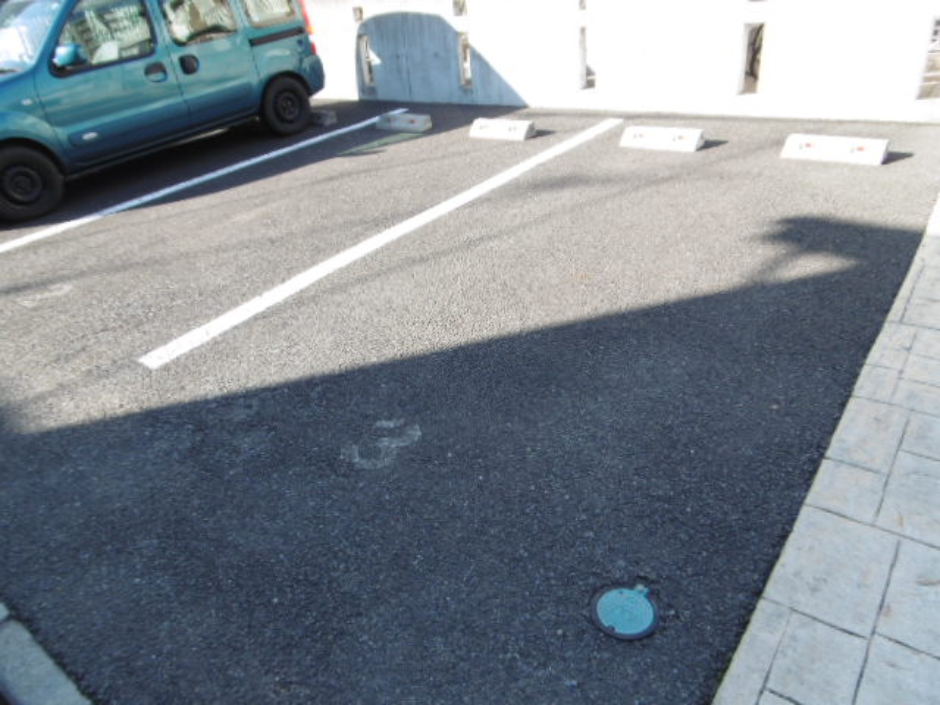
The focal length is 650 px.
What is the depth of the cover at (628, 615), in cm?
154.5
